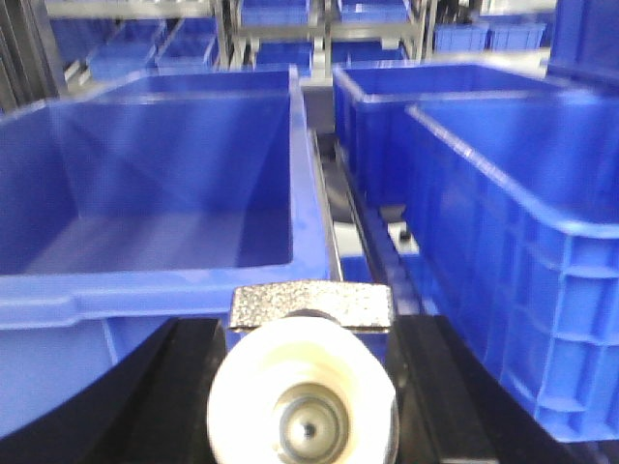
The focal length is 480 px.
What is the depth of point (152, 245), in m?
0.616
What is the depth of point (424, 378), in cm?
8.4
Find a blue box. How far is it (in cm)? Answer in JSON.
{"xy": [146, 291], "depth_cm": 21.9}
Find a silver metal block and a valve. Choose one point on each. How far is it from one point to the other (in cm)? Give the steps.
Silver metal block: pixel (311, 304), depth ≈ 10.6 cm
Valve: pixel (302, 391), depth ≈ 9.1 cm
Offset across the image ≈ 1.4 cm
Depth offset = 10.6 − 9.1 = 1.5 cm
Straight-line distance = √(offset across the image² + depth offset²) = √(1.4² + 1.5²) = 2.1 cm
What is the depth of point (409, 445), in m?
0.081
